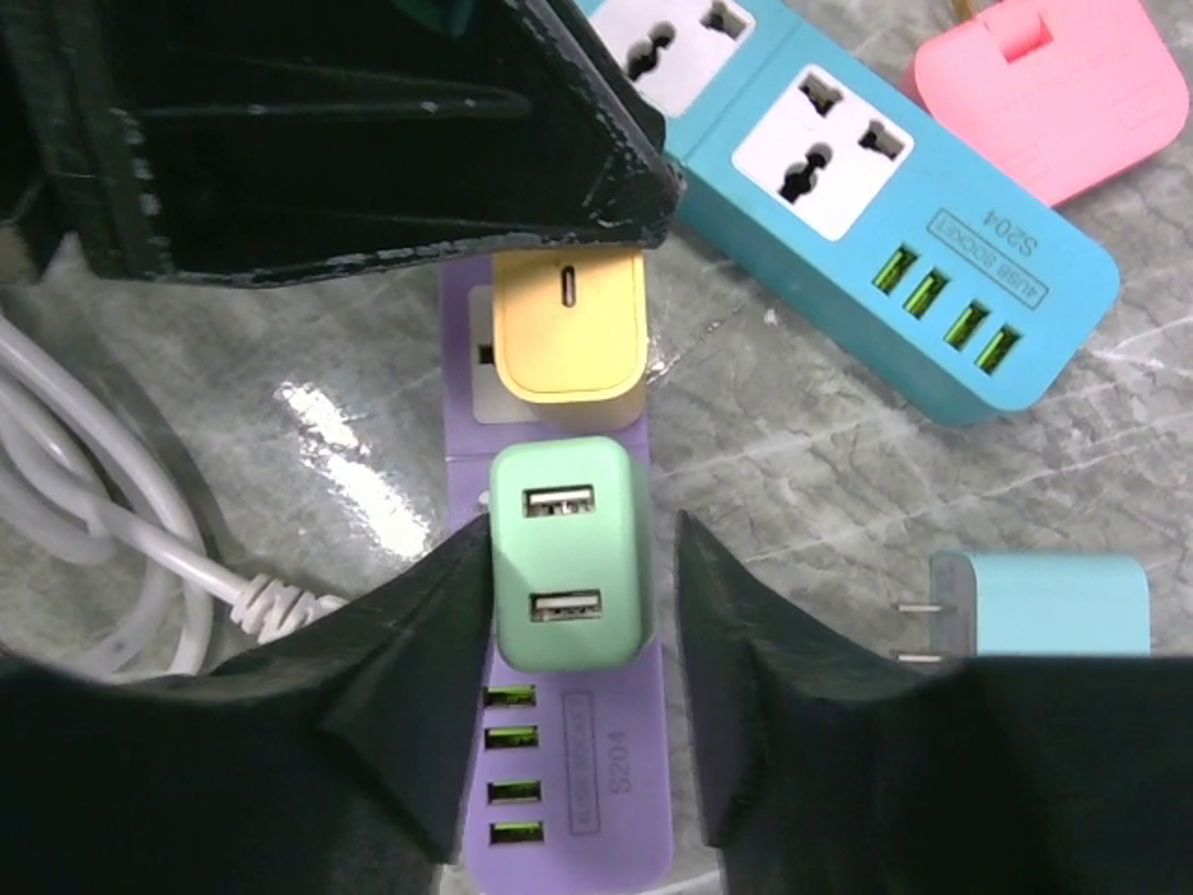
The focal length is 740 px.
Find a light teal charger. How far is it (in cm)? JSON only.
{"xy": [569, 502], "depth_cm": 13.1}
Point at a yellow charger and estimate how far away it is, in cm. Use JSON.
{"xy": [569, 306], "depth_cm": 13.4}
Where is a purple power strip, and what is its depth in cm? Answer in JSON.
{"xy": [599, 763], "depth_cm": 16.9}
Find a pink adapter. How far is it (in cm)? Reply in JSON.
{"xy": [1067, 92], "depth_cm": 19.4}
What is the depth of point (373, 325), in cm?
20.8
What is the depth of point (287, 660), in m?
0.077
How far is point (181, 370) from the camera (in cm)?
20.7
